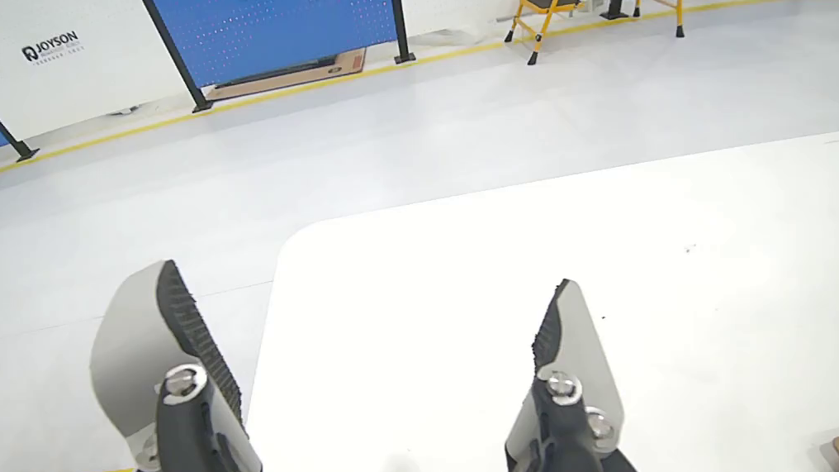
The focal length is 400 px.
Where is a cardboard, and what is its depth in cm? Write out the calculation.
Location: (349, 63)
Edges: (208, 98), (364, 59)
Size in the image = √((364 − 208)² + (98 − 59)²) = 161 px
Real size ≈ 108.7 cm
Distance = focal length × real size / size in the image = 400 × 108.7 / 161 = 270.1 cm
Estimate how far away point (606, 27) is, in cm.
243.1
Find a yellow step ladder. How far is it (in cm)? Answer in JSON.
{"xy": [547, 2], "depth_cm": 213.7}
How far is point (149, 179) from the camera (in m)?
2.143
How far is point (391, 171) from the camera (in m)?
1.751
